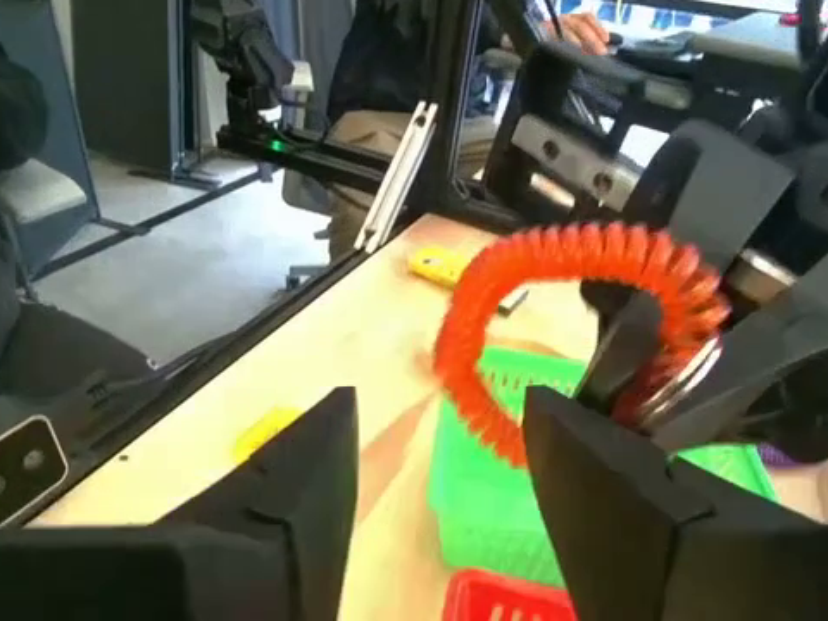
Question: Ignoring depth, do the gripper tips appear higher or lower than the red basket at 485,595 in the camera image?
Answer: Higher.

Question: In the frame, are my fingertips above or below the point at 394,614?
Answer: Above.

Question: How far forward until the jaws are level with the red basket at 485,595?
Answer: 5.6 centimeters.

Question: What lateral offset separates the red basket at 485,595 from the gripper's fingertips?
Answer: 2.0 centimeters right.

